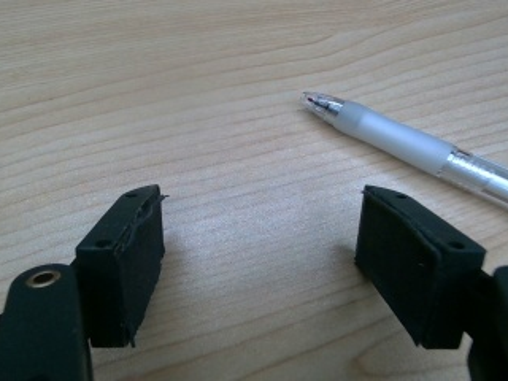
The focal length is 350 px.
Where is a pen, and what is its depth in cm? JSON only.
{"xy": [429, 157], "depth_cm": 11.7}
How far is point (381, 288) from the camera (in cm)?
8.3
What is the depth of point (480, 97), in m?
0.142
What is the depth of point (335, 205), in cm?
11.7
